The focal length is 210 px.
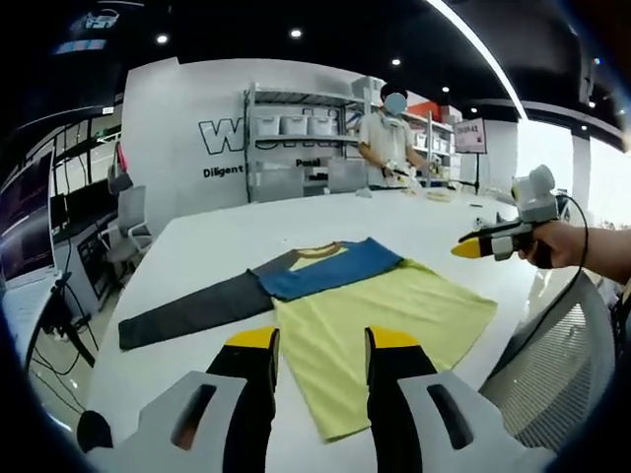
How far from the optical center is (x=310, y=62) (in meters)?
2.356

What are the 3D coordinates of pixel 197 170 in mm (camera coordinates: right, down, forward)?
(-1538, -810, 2205)

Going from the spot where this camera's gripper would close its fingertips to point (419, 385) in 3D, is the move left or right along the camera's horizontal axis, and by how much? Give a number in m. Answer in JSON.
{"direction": "right", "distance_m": 0.037}

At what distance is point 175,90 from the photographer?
1.641 meters

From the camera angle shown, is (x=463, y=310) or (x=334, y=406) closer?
(x=334, y=406)

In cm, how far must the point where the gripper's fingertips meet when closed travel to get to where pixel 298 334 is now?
18.0

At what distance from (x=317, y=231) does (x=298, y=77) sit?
9.327 feet

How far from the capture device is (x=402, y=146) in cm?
149.5

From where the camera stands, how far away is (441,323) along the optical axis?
0.900 ft

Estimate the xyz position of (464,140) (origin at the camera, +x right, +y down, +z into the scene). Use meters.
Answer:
(1.552, -1.026, 1.683)

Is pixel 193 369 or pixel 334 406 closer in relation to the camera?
pixel 334 406

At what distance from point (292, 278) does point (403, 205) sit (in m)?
0.842

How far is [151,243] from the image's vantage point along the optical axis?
1492mm

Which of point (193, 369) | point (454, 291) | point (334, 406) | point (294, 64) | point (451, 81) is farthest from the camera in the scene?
point (451, 81)

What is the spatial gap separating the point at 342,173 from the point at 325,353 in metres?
2.325

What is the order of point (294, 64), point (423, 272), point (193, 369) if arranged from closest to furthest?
point (193, 369)
point (423, 272)
point (294, 64)

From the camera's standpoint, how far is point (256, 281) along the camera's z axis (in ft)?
1.341

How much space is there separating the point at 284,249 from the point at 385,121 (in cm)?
139.1

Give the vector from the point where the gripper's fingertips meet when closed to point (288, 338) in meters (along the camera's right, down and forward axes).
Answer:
(-0.043, 0.095, 0.144)

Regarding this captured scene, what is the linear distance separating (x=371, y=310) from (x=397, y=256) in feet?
0.618

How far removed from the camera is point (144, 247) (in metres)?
1.388

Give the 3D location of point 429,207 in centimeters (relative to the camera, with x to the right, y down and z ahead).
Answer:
(58.7, -15.3, 101.7)

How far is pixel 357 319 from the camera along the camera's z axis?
30.6 cm

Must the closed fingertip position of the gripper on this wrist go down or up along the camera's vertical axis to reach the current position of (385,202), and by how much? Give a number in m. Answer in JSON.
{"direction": "up", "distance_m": 0.232}

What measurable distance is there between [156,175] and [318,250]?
2.526 m

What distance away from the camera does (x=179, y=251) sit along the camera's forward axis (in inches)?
21.37

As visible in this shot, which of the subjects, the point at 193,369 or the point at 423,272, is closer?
the point at 193,369
